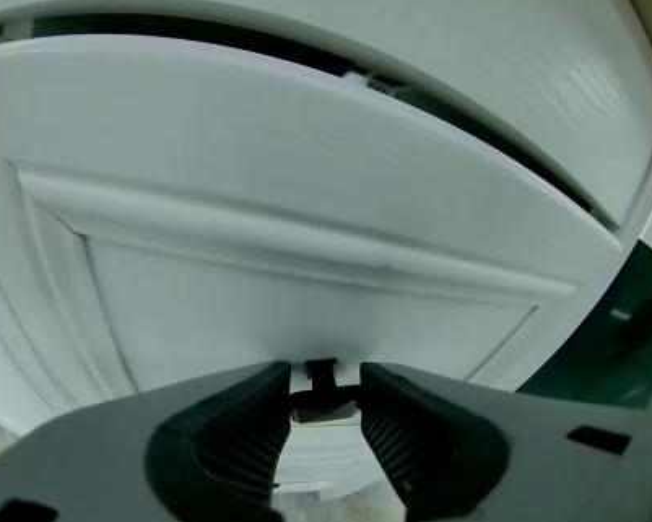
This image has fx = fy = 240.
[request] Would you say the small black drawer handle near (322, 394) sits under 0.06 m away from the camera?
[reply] No
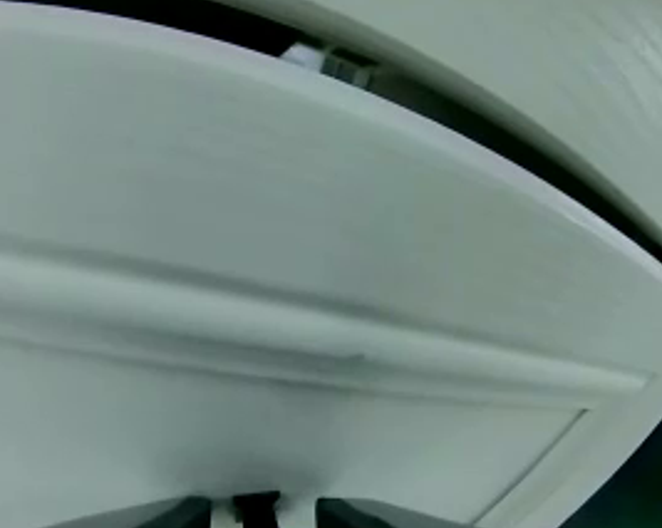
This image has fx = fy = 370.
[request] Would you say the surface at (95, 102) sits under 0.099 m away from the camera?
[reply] Yes
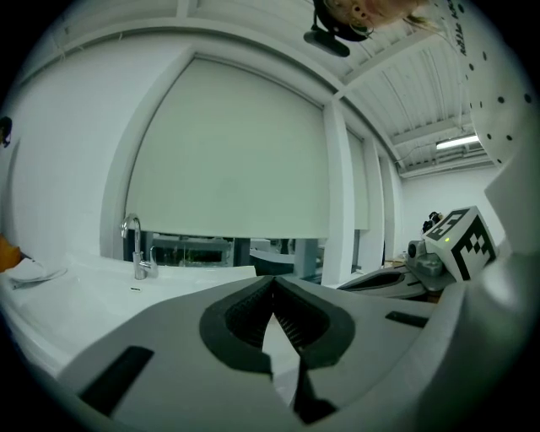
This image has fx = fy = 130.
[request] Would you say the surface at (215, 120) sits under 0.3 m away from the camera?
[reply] No
